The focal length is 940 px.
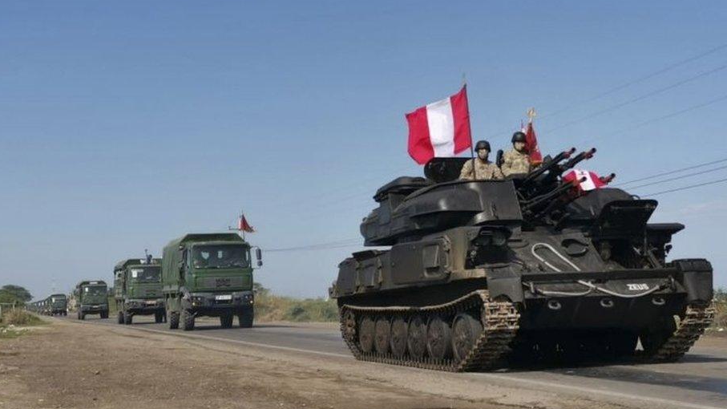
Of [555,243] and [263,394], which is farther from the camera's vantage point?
[555,243]

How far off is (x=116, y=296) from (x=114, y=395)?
124ft

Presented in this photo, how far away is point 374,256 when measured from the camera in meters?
16.0

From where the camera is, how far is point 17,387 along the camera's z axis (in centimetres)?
1173

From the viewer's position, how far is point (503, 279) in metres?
11.9

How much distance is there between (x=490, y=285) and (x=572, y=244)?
1.85 meters

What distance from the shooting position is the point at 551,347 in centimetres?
1488

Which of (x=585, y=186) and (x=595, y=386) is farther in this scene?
(x=585, y=186)

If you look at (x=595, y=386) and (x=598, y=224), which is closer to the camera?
(x=595, y=386)

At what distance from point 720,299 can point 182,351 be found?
18.2 m

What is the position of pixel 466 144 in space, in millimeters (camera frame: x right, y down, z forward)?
(1980, -1152, 18053)

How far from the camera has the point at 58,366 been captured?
52.3ft

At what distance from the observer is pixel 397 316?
15.3 m

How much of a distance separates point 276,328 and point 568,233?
21.7m

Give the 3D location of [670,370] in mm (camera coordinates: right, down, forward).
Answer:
(4049, 2194, 12320)

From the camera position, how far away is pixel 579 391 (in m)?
10.1

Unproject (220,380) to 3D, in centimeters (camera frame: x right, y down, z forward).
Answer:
(-186, 228, 1215)

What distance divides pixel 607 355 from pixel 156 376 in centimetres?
692

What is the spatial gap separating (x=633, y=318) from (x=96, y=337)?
18739 millimetres

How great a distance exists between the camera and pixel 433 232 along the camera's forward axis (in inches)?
559

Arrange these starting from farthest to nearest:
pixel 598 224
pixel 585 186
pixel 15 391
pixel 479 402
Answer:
pixel 585 186 → pixel 598 224 → pixel 15 391 → pixel 479 402

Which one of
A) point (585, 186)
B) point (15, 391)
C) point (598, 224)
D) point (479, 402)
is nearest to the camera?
point (479, 402)

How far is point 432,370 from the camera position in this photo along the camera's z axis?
1350cm
